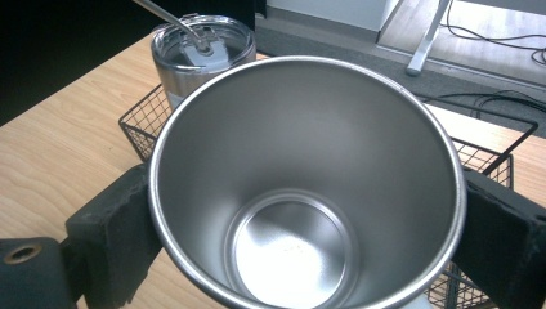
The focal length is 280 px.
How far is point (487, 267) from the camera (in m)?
0.070
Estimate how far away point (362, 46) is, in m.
1.656
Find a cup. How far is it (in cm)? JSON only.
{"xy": [359, 140], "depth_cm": 10.1}
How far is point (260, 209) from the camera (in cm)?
12.4
